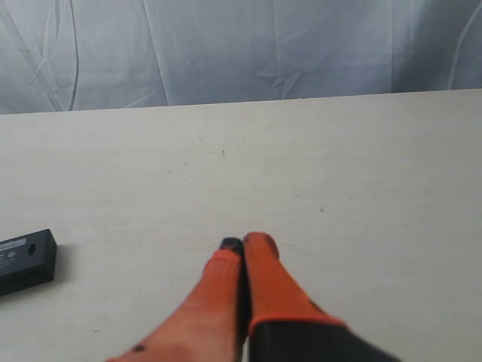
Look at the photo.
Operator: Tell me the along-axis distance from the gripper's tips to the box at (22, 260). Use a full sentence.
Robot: Moving straight along its axis, the tool tip reaches the level of the box after 20 cm.
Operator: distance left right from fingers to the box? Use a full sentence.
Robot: Centering the tool tip on the box calls for a sideways translation of 20 cm to the left.
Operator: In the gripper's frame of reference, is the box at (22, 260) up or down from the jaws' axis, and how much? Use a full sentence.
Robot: The up/down move of the end effector in its own frame that lines it up with the box at (22, 260) is 13 cm down.
